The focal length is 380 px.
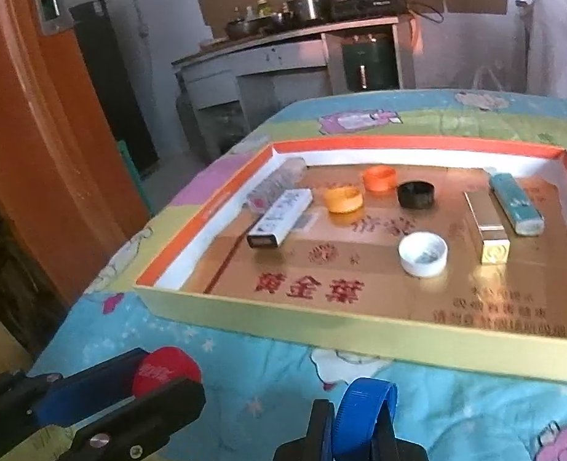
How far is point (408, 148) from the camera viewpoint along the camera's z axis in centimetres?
34.5

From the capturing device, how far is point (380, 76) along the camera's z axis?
1.68 m

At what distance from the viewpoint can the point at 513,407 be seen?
0.447ft

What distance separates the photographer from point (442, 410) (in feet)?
0.49

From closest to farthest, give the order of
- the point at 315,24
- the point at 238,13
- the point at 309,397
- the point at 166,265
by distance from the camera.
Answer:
the point at 309,397, the point at 166,265, the point at 315,24, the point at 238,13

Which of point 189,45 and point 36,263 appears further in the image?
point 189,45

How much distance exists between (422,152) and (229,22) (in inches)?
91.13

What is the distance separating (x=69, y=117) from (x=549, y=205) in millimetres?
438

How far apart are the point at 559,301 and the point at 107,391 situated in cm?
24.2

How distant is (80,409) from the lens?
5.09 inches

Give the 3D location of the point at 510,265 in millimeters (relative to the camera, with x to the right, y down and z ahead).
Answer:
(143, 18, 210)

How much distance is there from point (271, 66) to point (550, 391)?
1859 millimetres

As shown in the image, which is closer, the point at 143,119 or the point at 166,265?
the point at 166,265

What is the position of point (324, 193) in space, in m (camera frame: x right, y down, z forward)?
(0.033, -0.030, 0.313)

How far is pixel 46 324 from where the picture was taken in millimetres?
313

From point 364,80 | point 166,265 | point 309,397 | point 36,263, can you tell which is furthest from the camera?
point 364,80

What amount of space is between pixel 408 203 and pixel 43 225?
1.083ft

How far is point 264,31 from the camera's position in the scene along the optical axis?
5.547ft

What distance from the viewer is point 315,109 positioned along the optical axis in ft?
2.07

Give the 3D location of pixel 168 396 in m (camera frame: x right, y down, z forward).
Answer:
(-0.043, 0.056, 0.122)

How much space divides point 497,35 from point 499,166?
6.111ft

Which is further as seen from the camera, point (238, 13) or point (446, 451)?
point (238, 13)

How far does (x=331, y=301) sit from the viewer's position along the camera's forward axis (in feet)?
0.76
